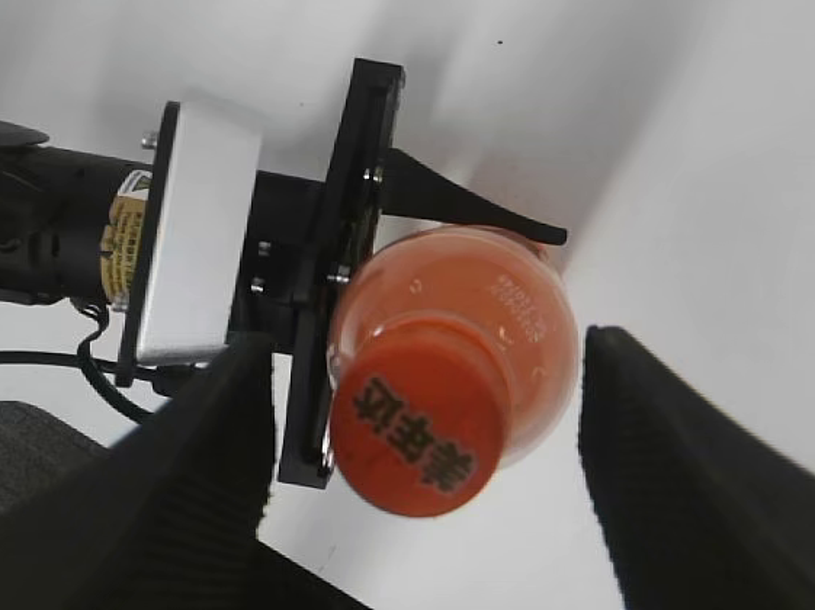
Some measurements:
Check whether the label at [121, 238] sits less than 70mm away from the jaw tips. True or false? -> False.
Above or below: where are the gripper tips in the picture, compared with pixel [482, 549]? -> Above.
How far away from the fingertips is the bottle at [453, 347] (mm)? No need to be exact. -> Around 9mm.
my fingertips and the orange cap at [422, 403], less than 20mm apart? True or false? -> True.
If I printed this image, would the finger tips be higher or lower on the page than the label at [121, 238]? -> Lower.
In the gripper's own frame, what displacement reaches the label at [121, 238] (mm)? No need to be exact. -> Left: 105mm, down: 31mm and forward: 129mm.
